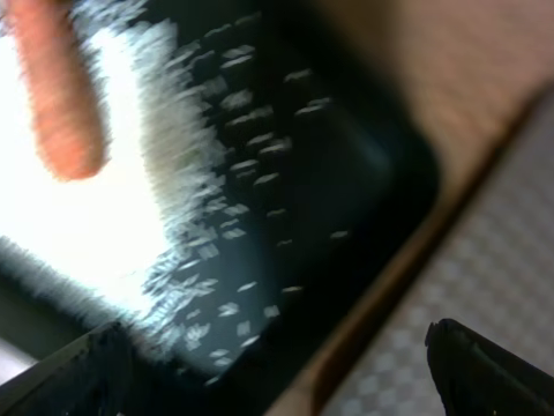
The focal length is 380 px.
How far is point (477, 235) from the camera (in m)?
0.241
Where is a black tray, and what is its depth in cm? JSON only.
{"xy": [357, 186], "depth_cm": 21.5}
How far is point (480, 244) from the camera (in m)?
0.242
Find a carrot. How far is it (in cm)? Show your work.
Position in the image: (67, 123)
Endpoints: (30, 93), (89, 79)
Span in pixels = √((89 − 30)² + (93 − 79)²) = 61 px
True span ≈ 2.6 cm
Depth = focal length × true span / span in pixels = 380 × 2.6 / 61 = 16.2 cm
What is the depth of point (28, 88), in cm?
14.6
